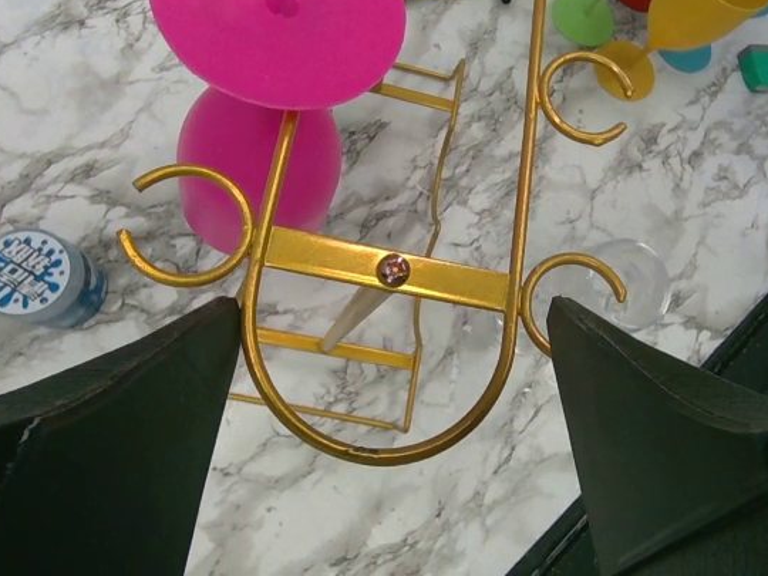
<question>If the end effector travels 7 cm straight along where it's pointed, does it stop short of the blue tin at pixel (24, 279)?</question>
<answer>yes</answer>
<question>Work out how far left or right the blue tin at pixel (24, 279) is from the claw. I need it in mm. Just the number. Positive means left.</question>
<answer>+265</answer>
